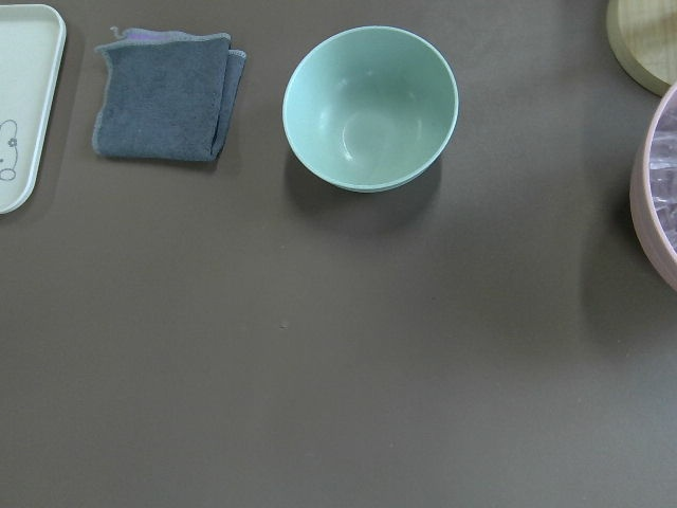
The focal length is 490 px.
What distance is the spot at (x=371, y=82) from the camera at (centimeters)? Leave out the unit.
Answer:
41.7
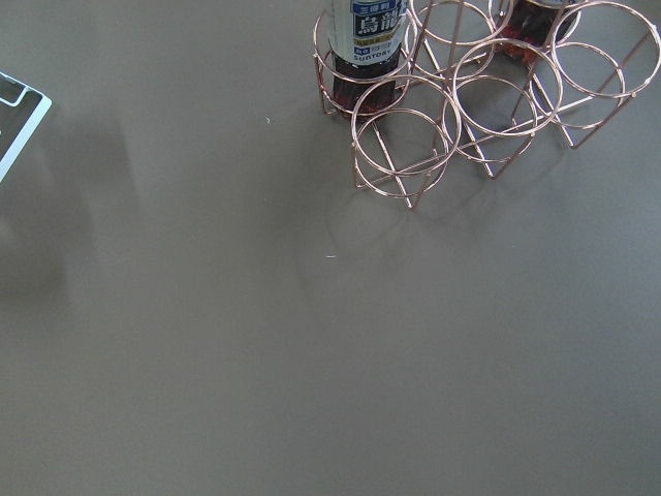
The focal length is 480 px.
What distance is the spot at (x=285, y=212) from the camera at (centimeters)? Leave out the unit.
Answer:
49.6
